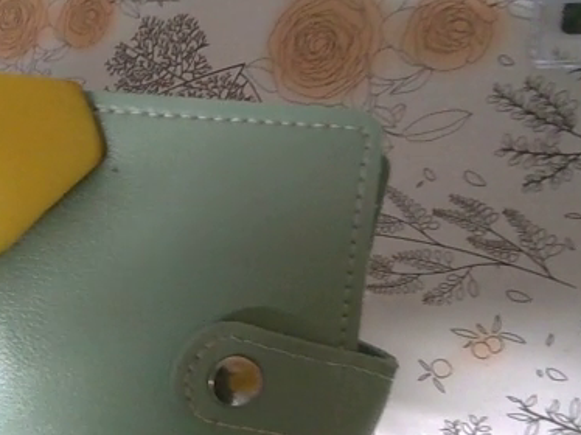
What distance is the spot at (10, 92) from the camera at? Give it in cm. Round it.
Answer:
9 cm
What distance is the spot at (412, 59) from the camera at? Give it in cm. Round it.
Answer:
20 cm
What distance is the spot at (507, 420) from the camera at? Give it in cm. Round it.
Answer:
18 cm
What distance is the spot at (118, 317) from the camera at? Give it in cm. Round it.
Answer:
11 cm
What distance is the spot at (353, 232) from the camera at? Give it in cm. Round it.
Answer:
11 cm
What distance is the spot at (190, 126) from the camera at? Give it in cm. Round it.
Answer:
11 cm
